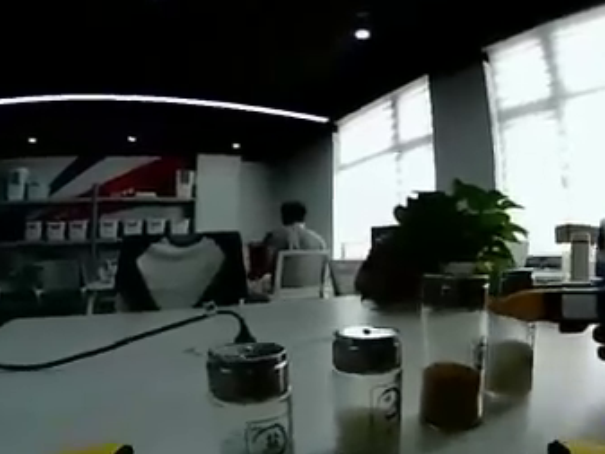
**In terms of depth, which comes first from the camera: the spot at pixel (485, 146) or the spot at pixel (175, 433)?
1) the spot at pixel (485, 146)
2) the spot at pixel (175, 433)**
2

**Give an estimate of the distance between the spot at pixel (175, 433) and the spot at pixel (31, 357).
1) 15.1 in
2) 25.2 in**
1

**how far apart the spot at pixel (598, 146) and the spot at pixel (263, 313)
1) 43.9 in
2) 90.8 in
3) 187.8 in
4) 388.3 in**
2

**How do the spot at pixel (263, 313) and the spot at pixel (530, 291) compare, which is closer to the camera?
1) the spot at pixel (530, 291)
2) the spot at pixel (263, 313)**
1

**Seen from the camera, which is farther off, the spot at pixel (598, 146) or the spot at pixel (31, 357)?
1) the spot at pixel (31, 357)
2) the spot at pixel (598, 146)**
2

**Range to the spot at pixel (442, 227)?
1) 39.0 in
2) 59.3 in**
1

